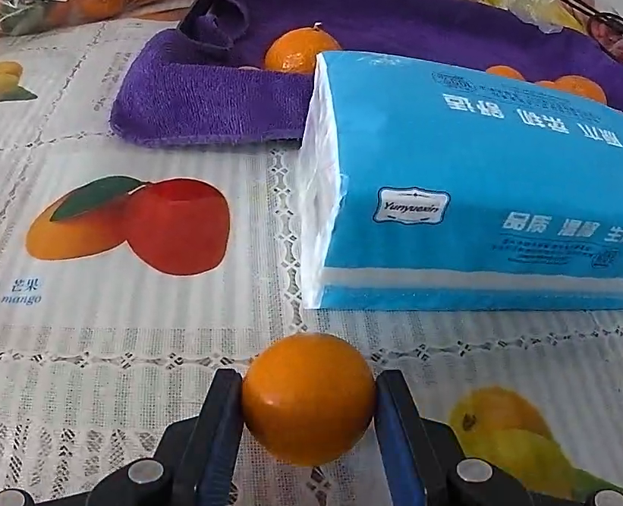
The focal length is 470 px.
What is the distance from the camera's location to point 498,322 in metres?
0.161

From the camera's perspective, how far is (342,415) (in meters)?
0.102

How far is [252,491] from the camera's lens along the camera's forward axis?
0.362 feet

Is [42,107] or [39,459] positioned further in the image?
[42,107]

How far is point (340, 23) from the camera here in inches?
13.17

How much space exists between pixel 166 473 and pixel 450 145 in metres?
0.110

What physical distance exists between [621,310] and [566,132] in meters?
0.087

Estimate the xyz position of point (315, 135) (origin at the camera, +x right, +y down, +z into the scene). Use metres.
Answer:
(0.001, -0.041, 0.160)

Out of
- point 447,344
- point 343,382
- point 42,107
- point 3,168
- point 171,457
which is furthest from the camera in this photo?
point 42,107

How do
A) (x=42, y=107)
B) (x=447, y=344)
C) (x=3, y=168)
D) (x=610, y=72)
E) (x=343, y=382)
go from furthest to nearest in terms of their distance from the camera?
(x=610, y=72) → (x=42, y=107) → (x=3, y=168) → (x=447, y=344) → (x=343, y=382)

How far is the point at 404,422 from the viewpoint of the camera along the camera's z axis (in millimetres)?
91

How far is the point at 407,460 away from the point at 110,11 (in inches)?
14.90

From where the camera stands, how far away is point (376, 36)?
326mm

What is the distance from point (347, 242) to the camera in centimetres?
12.6

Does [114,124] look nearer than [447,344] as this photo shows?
No

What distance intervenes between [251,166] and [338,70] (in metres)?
0.066

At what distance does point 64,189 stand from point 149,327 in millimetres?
84

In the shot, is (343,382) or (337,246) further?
(337,246)

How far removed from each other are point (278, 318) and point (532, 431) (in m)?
0.092

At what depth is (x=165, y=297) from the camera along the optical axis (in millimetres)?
151

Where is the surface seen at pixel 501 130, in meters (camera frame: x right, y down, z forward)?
(0.060, -0.039, 0.136)

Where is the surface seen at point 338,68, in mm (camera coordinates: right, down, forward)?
(10, -64, 154)

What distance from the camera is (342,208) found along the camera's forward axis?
0.384 feet
